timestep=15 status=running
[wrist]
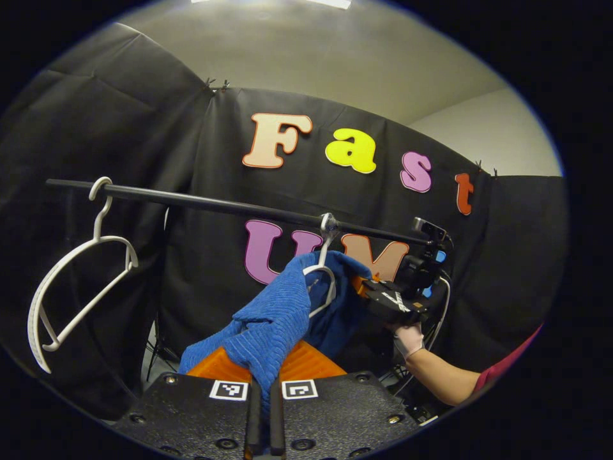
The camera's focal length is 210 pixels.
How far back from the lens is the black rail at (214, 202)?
0.223 m

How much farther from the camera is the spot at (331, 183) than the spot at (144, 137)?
0.353 m

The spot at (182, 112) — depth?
0.561 m

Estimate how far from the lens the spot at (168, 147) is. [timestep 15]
0.567 m

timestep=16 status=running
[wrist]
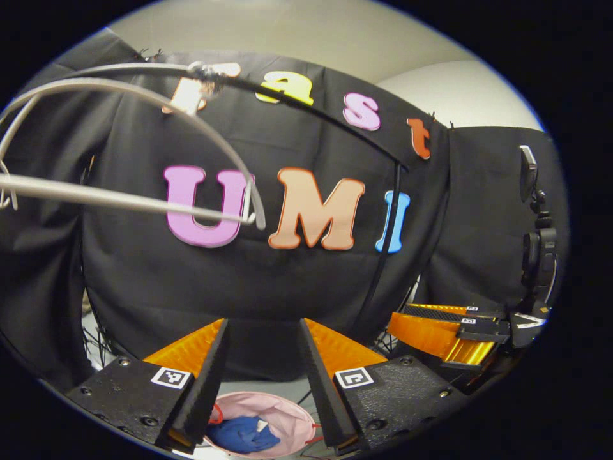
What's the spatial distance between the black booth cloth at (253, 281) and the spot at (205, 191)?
0.373 m

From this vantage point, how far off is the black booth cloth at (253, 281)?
0.649 m

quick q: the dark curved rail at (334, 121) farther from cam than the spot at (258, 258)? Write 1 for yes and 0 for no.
0

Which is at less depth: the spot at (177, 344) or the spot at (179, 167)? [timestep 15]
The spot at (179, 167)

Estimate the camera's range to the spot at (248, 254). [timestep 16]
0.629 m

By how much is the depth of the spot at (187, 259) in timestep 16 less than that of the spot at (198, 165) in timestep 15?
0.150 m

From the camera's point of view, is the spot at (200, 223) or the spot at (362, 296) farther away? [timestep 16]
The spot at (362, 296)

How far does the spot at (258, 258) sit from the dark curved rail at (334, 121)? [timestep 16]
0.520 m

